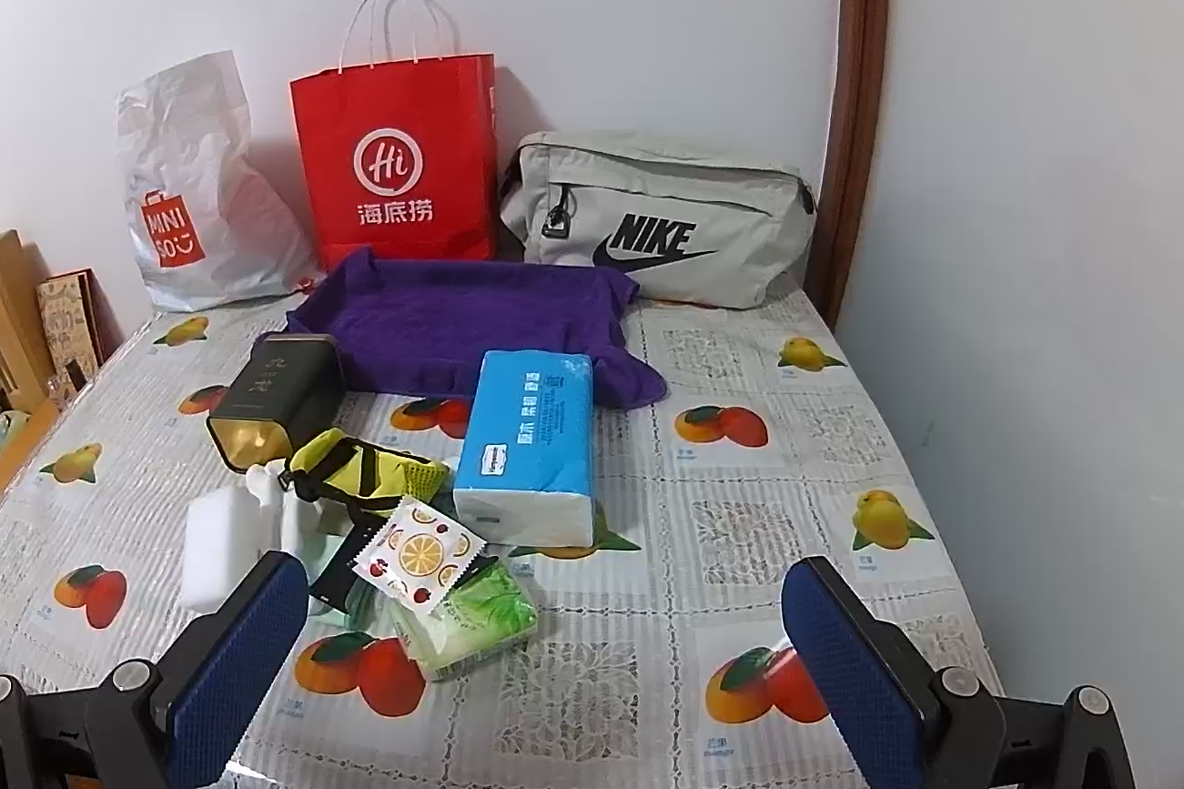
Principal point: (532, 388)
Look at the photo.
Can you work out the 3D position of the blue tissue pack relative to the camera? Please use x right, y down, z forward and give the numbers in centimetres. -> (-1.5, 5.4, 34.6)
Write the position of the fruit-print packet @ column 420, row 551 relative to the camera as x, y, z, in centimetres, using the axes x right, y down, z forward. -> (-7.6, 9.5, 32.8)
